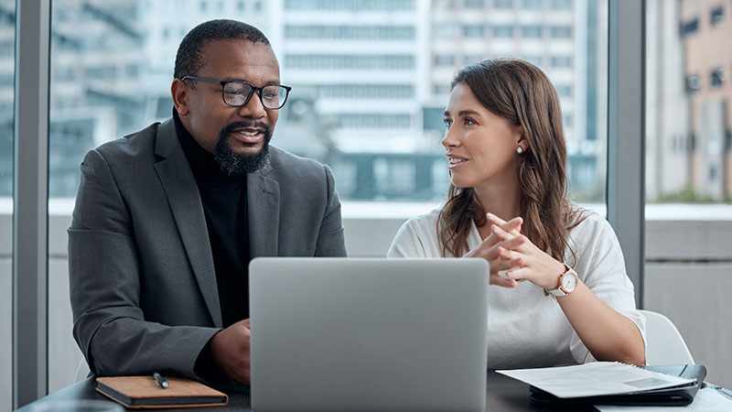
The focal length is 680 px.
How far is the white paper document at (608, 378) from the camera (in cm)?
129.7
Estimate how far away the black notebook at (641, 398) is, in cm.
120.2
